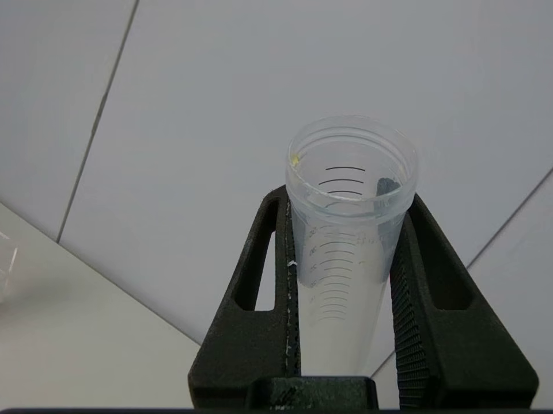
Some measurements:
Relative to the camera, the spot at (x=345, y=269) is deeper than the spot at (x=455, y=284) by 1 inch.
In camera coordinates, the emptied test tube seen at (x=349, y=230) has a depth of 5 inches.
As far as I can tell, the spot at (x=347, y=76) is 13 inches from the camera.
The spot at (x=132, y=391) is at a depth of 14 inches.
Between the spot at (x=132, y=391) and the spot at (x=272, y=321), the distance is 12 inches.
In this image, the depth of the spot at (x=180, y=270) is roughly 17 inches.
